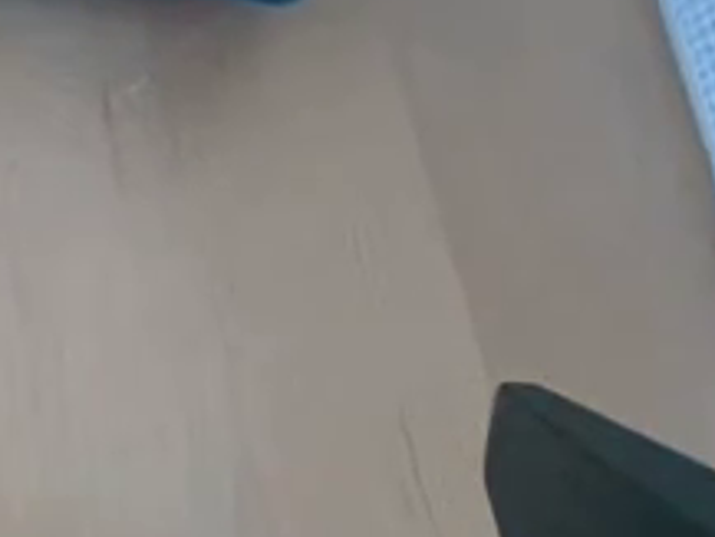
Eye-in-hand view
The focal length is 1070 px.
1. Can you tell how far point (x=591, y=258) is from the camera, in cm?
About 21.6cm.
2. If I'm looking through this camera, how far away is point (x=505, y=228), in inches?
About 8.3in.
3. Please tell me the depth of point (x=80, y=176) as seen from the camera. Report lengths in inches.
About 7.2in.
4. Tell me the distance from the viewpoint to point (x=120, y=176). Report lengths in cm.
About 18.6cm.
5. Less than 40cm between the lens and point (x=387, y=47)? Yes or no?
Yes.
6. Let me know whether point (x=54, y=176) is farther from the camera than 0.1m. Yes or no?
Yes.
